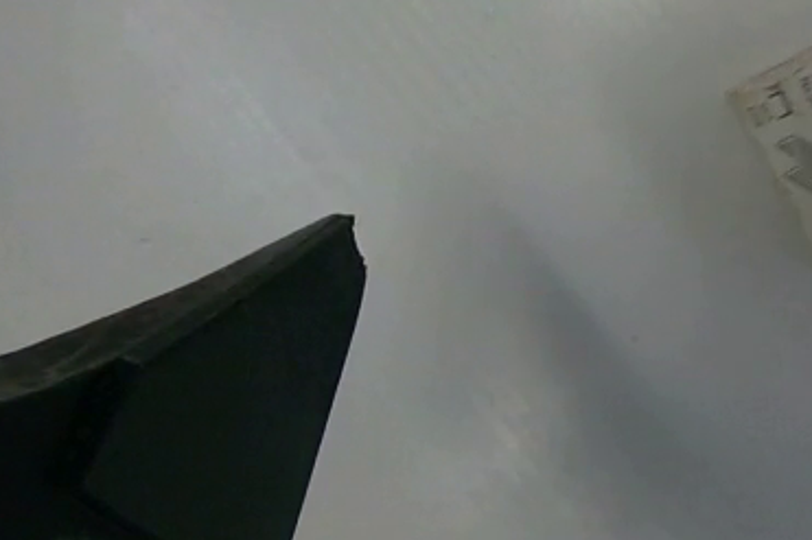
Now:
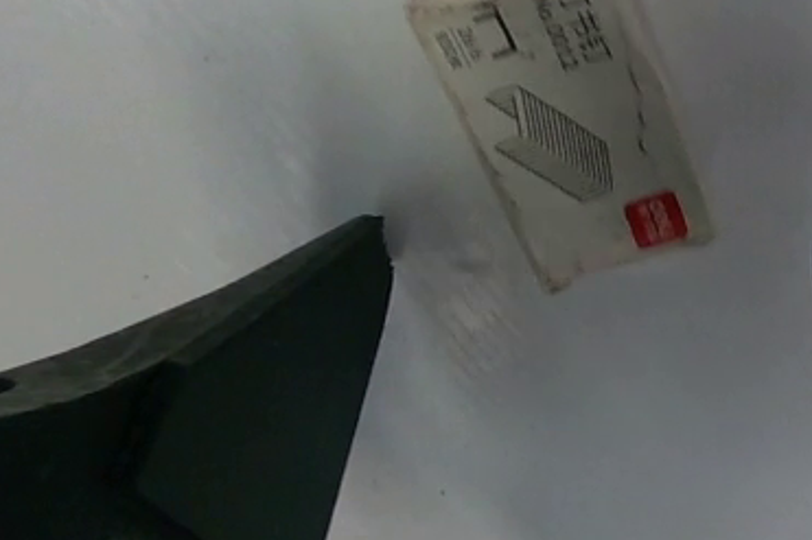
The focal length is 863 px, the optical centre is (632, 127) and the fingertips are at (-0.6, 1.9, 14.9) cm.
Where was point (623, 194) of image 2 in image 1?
out of view
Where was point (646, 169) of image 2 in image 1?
out of view
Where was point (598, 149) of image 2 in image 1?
out of view
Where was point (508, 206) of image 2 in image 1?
[795, 214]
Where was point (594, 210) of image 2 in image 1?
out of view
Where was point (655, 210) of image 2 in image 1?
out of view
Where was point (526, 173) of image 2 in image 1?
[804, 190]
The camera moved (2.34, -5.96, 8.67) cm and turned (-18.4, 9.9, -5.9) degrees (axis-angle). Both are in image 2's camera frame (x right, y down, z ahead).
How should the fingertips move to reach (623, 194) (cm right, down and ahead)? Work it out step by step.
Match in image 1: out of view, so can't triangulate
Estimated depth ≈ 13.3 cm
Right of the camera = (x − centre x) × depth ÷ focal length = (623 − 632) × 13.3 ÷ 863 = -0.1 cm
Down from the camera = (y − centre y) × depth ÷ focal length = (194 − 127) × 13.3 ÷ 863 = 1.0 cm
Offset = (right, down, depth) − fingertips = (-0.1, 1.0, 13.3) − (-0.6, 1.9, 14.9) = (0.5, -0.9, -1.6) cm
Between the fingers? maybe
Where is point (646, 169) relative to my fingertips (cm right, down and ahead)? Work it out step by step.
Match in image 1: out of view, so can't triangulate
Estimated depth ≈ 13.2 cm
Right of the camera = (x − centre x) × depth ÷ focal length = (646 − 632) × 13.2 ÷ 863 = 0.2 cm
Down from the camera = (y − centre y) × depth ÷ focal length = (169 − 127) × 13.2 ÷ 863 = 0.6 cm
Offset = (right, down, depth) − fingertips = (0.2, 0.6, 13.2) − (-0.6, 1.9, 14.9) = (0.8, -1.3, -1.7) cm
Between the fingers? no
